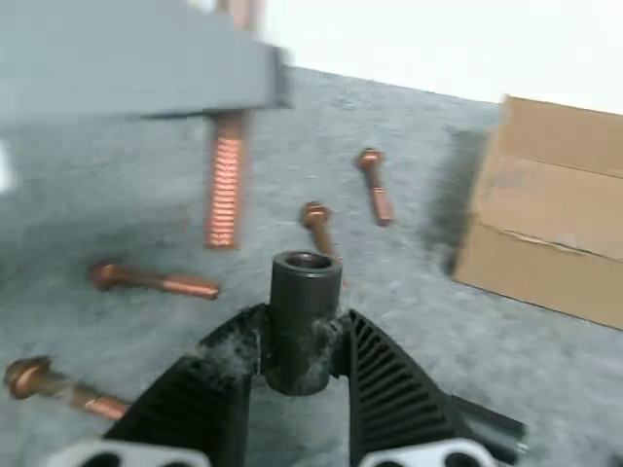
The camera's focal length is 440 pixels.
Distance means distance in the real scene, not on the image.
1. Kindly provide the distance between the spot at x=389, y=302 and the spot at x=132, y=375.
13.5cm
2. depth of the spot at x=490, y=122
39.5cm
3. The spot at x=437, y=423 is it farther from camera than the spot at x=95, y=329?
no
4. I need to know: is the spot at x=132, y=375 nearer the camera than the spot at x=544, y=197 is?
yes
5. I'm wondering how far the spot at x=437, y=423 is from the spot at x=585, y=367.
17.1cm
